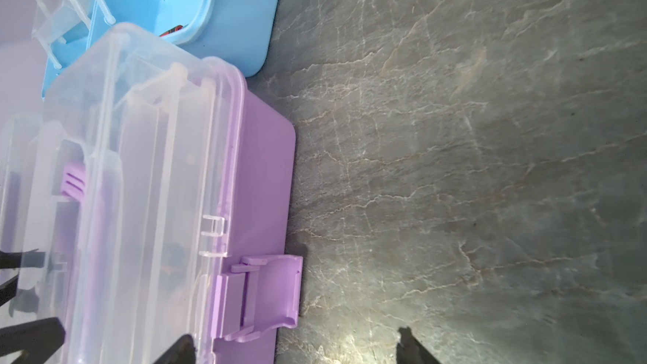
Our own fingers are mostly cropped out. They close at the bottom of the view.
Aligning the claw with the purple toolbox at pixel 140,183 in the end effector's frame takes 7.4 cm left and 4.5 cm up.
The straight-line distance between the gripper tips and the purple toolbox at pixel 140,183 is 10.0 cm.
